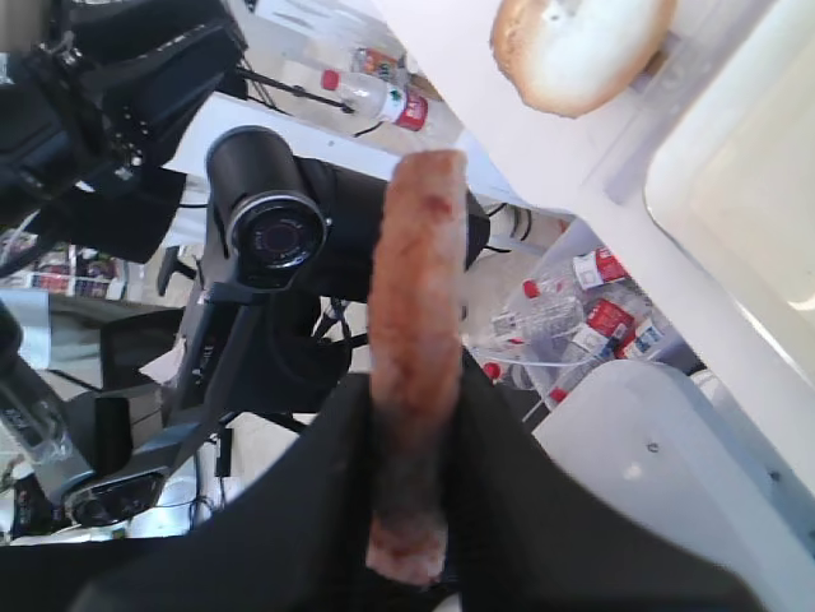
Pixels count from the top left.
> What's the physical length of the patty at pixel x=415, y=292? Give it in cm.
8
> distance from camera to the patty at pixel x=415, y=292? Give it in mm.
101
